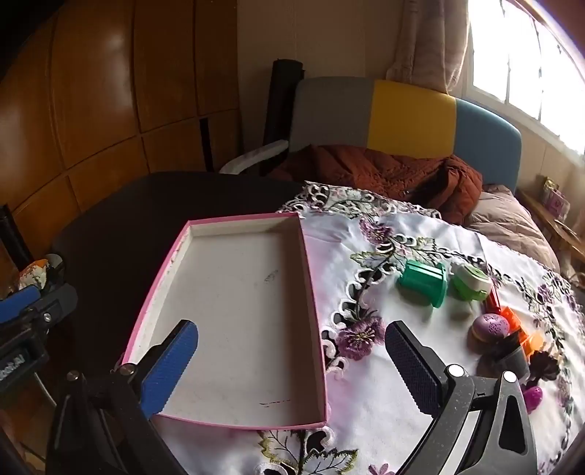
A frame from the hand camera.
Checking: how far is the surface at 237,131 from my camera right now? 131.5 centimeters
Checking: how far is the surface at 456,217 from my camera right now? 52.8 centimeters
Checking: how far is the surface at 306,287 from my camera right now? 25.9 centimeters
Checking: how far is the surface at 403,408 from my camera right now? 15.3 centimeters
Checking: how far is the surface at 309,314 from my camera right now? 22.9 centimeters
Checking: how far is the surface at 344,348 from my camera right now? 21.5 centimeters
How far back from the lens is the surface at 237,103? 121.1 centimeters
